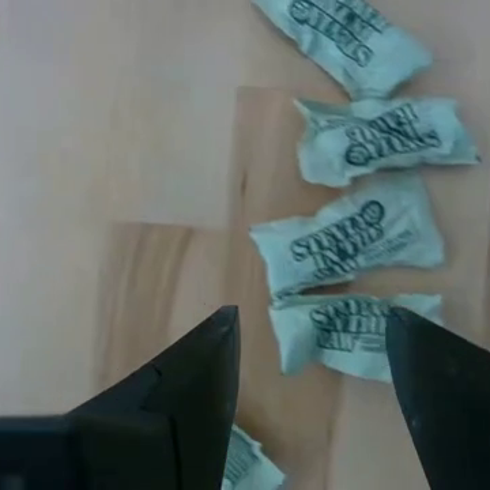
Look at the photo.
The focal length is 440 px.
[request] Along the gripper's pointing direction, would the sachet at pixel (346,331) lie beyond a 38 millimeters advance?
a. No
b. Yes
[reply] a
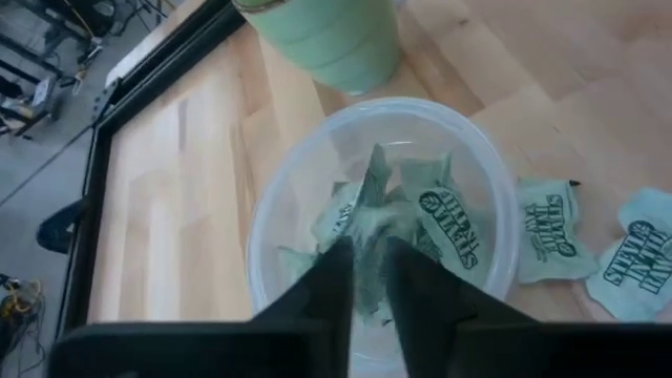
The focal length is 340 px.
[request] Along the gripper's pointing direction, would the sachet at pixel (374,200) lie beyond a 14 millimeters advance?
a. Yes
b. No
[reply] a
